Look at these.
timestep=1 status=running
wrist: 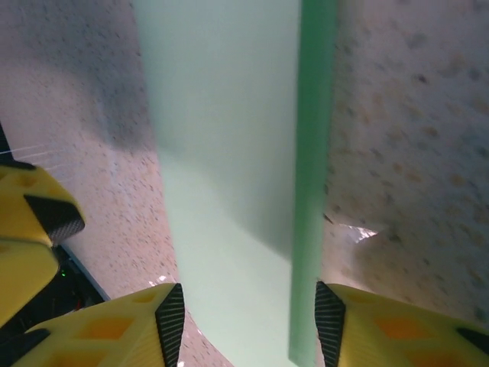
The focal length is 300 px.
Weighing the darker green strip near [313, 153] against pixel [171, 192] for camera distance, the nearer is the darker green strip near [313, 153].
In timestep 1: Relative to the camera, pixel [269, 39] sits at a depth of 3.6 inches.
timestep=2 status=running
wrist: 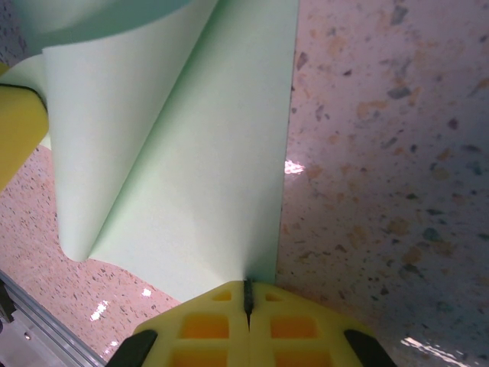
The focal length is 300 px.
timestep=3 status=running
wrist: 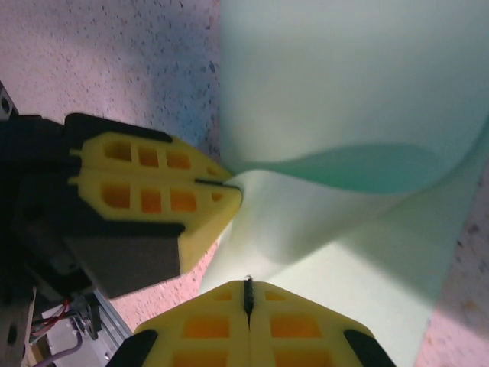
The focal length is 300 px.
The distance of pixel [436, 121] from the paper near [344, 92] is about 1.1 inches.
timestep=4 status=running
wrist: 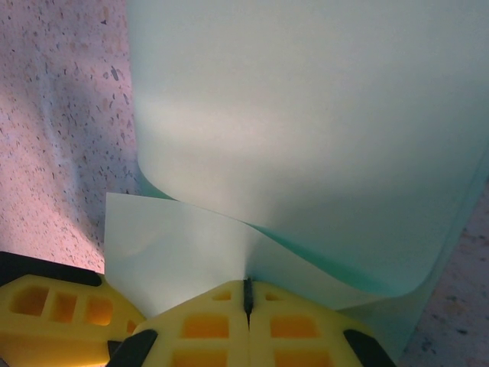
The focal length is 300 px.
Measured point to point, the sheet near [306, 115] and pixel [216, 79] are 1.1 inches apart.
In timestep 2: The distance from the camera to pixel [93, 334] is 8.3 inches.
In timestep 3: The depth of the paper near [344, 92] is 3.6 inches.
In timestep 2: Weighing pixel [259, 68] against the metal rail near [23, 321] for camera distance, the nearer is pixel [259, 68].
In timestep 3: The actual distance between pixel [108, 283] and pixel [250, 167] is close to 2.8 inches.
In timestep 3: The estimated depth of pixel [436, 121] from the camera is 3.1 inches.
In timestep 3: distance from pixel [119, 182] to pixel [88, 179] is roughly 0.4 inches
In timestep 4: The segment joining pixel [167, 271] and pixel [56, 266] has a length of 1.7 inches.
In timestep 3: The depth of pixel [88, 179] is 3.8 inches.
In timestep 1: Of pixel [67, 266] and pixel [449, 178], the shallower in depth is pixel [449, 178].
